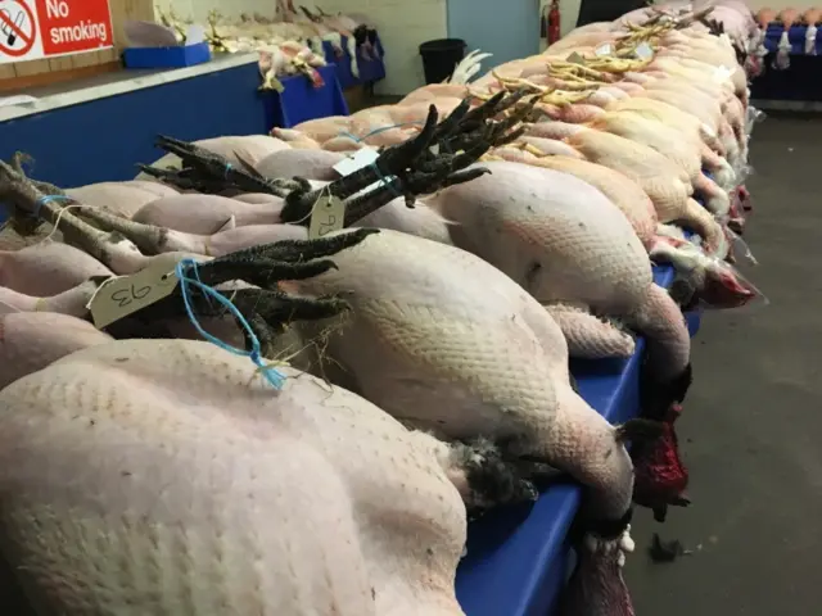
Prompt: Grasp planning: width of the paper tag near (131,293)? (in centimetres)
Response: Approximately 4 cm.

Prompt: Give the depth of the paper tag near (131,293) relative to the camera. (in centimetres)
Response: Approximately 140 cm.

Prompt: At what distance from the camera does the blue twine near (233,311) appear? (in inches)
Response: Approximately 51 in.

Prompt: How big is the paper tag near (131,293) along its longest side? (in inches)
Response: Approximately 4 in.

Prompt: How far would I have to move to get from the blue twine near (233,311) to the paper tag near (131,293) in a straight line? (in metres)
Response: Approximately 0.16 m.

